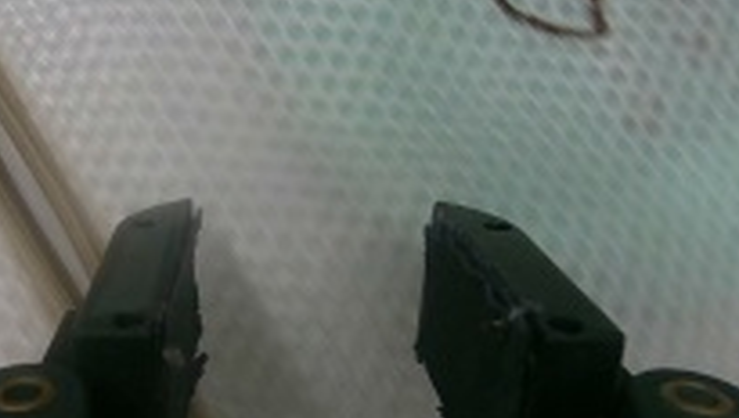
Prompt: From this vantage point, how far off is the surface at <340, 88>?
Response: The depth is 14.6 centimeters.

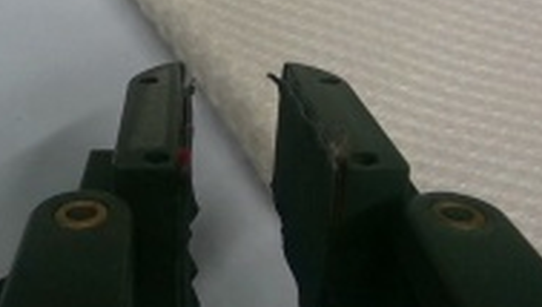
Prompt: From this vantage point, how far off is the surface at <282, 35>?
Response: The depth is 14.7 centimeters.

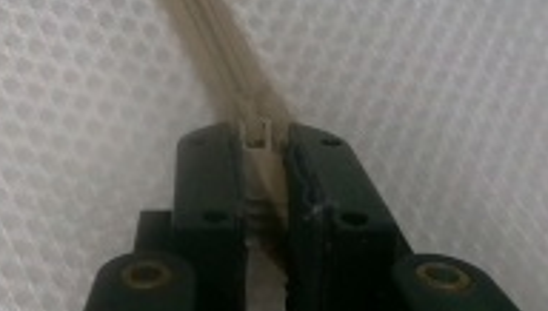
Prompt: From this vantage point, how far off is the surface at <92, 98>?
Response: The depth is 11.7 centimeters.

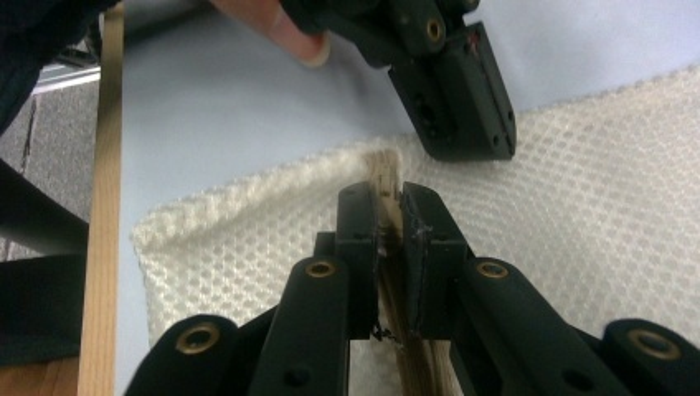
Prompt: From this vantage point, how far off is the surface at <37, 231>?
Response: The depth is 27.1 centimeters.

